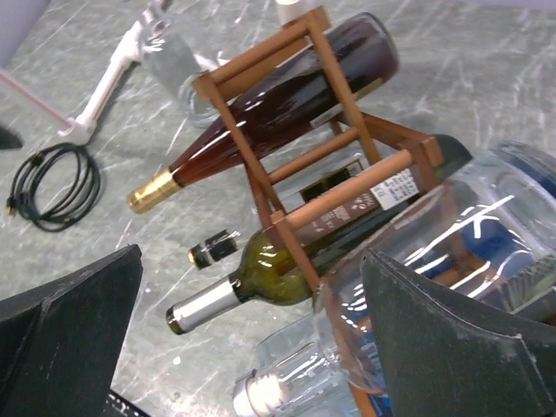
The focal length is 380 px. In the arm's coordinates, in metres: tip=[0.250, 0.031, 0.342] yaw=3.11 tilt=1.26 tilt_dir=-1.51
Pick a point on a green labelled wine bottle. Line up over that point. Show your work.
Green labelled wine bottle: at (266, 280)
Where the gripper would land: (338, 322)
Error right in the picture: about -0.043 m
Error up in the picture: about 0.023 m
Picture right, in the arm's axes = (cos(yaw), sin(yaw)) = (cos(3.11), sin(3.11)) = (-1.000, 0.032)
Picture up, in the arm's axes = (-sin(yaw), cos(yaw)) = (-0.032, -1.000)
Move = error right * picture right + error up * picture up = -0.043 * (-1.000, 0.032) + 0.023 * (-0.032, -1.000) = (0.042, -0.024) m
New position = tip + move = (0.250, 0.031) + (0.042, -0.024) = (0.292, 0.007) m
Distance to move = sqrt(0.042^2 + (-0.024)^2) = 0.048 m
Lined up before the move (within 0.02 m)? 0.048 >= 0.02, so no
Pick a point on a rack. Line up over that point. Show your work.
Rack: at (419, 147)
Where the gripper would land: (338, 322)
Error right in the picture: about 0.084 m
Error up in the picture: about 0.092 m
Picture right, in the arm's axes = (cos(yaw), sin(yaw)) = (cos(3.11), sin(3.11)) = (-1.000, 0.032)
Picture up, in the arm's axes = (-sin(yaw), cos(yaw)) = (-0.032, -1.000)
Move = error right * picture right + error up * picture up = 0.084 * (-1.000, 0.032) + 0.092 * (-0.032, -1.000) = (-0.087, -0.089) m
New position = tip + move = (0.250, 0.031) + (-0.087, -0.089) = (0.163, -0.058) m
Distance to move = sqrt((-0.087)^2 + (-0.089)^2) = 0.124 m
Lined up before the move (within 0.02 m)? 0.124 >= 0.02, so no
